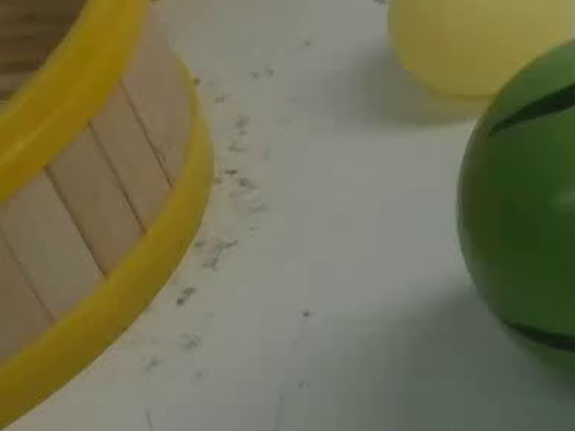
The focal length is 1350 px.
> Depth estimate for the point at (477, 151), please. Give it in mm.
Somewhere near 275 millimeters.
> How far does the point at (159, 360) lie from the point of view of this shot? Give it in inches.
Roughly 13.9 inches from the viewpoint.
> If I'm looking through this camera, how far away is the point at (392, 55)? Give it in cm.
Depth: 43.6 centimeters.
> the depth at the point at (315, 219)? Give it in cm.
38.0 centimeters, roughly.
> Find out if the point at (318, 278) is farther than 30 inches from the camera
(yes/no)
No
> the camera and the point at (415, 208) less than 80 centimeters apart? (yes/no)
Yes
